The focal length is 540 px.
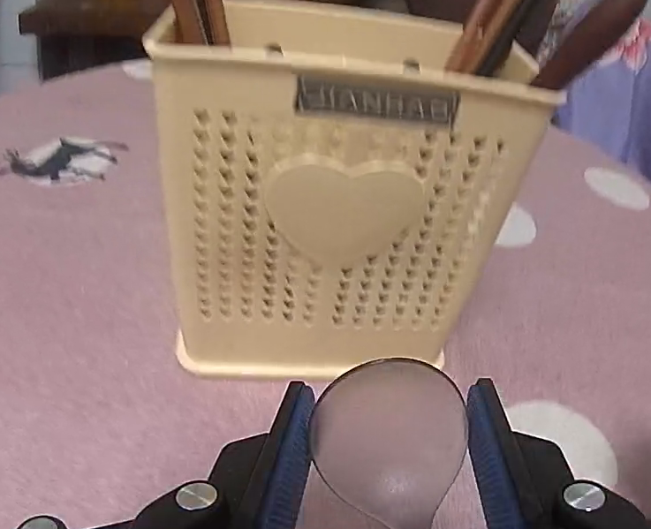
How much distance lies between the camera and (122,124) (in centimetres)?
42.4

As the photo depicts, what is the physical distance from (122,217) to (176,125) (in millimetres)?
186

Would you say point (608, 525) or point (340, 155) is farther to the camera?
point (340, 155)

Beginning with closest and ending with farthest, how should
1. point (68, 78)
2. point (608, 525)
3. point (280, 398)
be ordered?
point (608, 525) → point (280, 398) → point (68, 78)

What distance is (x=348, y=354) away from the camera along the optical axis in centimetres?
24.9

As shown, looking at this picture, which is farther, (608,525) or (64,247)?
(64,247)

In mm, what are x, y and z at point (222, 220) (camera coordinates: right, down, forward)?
(-37, -16, 193)

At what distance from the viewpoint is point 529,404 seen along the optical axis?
256mm

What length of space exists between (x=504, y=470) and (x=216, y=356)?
0.180m

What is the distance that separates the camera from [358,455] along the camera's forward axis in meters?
0.111

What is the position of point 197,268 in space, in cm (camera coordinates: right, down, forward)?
(-5.0, 0.1, 20.9)

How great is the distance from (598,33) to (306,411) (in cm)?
14.5

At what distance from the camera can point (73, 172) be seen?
0.363 metres

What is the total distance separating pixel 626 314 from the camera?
0.319m

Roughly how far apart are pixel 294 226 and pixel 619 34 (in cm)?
13.2

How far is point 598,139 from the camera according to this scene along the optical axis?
710 millimetres

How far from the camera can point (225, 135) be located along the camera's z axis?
17.1 cm

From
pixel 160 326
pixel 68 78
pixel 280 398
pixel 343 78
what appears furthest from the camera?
pixel 68 78

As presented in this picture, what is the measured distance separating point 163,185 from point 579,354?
0.243 metres

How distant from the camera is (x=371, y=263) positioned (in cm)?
21.3

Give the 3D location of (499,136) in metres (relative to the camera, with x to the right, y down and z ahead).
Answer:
(0.059, -0.044, 0.175)
